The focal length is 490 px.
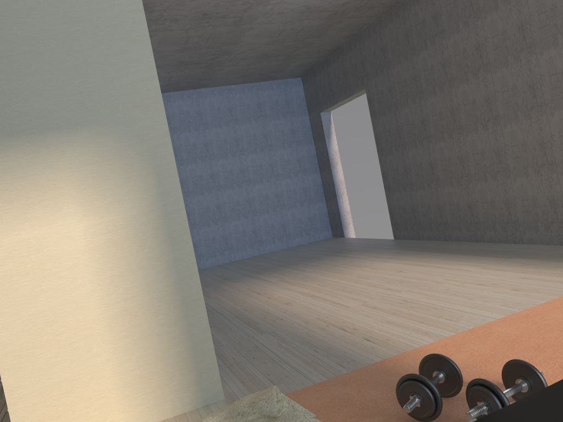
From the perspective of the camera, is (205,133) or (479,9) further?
(205,133)

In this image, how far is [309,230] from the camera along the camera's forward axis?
26.9ft

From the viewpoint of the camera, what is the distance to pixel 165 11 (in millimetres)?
4501

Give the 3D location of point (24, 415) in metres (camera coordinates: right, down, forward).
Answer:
(-1.07, 0.85, 2.03)

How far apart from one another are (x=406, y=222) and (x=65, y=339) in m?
4.87

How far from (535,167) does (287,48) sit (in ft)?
11.5

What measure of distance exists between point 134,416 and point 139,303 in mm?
503

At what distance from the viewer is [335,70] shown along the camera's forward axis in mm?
7137

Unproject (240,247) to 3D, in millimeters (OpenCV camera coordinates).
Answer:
(-655, 585, 7795)

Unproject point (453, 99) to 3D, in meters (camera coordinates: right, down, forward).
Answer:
(1.77, -1.15, 5.02)

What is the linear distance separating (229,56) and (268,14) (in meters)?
1.33

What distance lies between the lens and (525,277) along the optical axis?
3391 millimetres

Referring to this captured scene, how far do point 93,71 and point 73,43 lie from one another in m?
0.14

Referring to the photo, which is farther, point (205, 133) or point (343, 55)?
point (205, 133)

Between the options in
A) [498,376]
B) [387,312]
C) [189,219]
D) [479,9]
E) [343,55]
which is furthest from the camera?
[189,219]

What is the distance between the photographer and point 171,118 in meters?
7.49

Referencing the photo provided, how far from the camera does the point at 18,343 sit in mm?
2035

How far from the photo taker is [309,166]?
27.1 feet

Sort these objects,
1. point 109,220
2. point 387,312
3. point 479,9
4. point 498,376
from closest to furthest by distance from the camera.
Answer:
point 498,376
point 109,220
point 387,312
point 479,9

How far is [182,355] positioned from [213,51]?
453cm

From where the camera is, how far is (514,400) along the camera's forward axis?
1.78 metres

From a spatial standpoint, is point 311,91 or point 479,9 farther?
point 311,91

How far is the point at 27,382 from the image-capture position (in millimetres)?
2040
